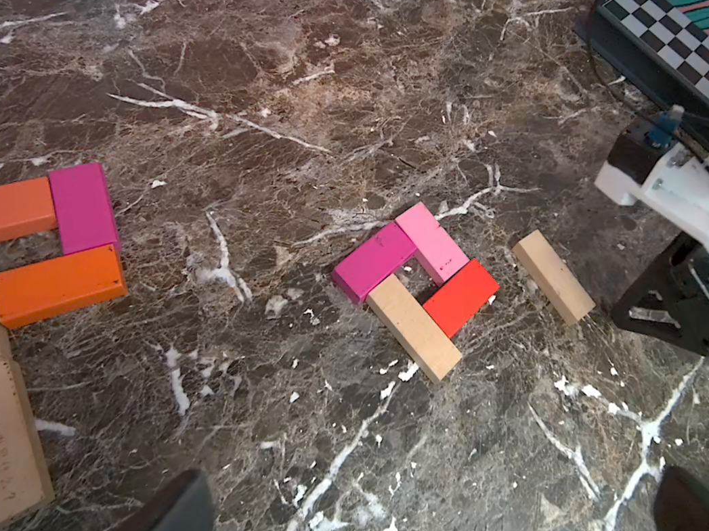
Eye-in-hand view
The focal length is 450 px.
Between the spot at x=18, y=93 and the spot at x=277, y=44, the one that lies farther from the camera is the spot at x=277, y=44.
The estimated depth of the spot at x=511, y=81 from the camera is 460 mm.
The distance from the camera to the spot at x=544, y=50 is 490 mm.
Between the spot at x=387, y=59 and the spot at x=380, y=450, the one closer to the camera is the spot at x=380, y=450.
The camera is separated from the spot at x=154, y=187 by 354 mm.
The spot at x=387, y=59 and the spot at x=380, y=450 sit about 336 mm from each other.
